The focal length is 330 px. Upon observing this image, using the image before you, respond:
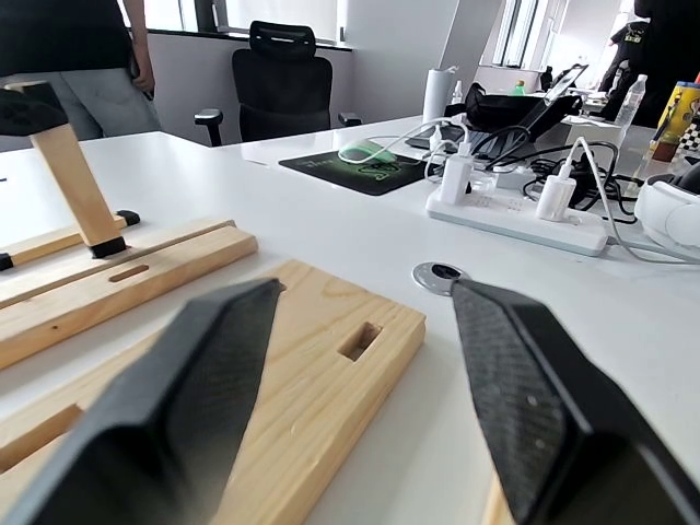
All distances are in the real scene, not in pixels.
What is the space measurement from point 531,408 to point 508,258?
0.345 m

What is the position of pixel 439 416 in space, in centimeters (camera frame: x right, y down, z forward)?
(4.8, 8.2, 19.5)

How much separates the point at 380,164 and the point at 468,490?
627 mm

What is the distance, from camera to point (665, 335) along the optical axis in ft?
0.905

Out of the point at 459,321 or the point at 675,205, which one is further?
the point at 675,205

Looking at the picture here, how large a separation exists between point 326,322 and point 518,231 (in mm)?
310

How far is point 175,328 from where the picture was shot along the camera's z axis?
68 mm

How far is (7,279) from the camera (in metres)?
0.272

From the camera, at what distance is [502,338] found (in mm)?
71

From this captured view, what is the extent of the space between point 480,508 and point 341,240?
28.4 cm

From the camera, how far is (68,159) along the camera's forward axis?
0.242 metres

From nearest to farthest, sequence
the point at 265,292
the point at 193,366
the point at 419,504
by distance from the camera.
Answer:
the point at 193,366 → the point at 265,292 → the point at 419,504

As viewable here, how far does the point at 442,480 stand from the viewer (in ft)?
0.540

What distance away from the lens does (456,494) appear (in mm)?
160

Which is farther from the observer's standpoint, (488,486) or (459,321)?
(488,486)

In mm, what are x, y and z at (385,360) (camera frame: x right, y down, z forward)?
(17, 50, 197)

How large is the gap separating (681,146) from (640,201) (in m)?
0.899

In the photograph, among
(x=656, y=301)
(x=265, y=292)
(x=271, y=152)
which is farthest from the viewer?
(x=271, y=152)

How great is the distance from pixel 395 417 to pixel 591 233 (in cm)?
34.6

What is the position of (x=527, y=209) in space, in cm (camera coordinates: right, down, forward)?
(22.6, -8.9, 44.0)

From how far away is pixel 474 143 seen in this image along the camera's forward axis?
0.896 metres

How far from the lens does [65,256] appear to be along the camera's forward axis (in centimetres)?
30.7
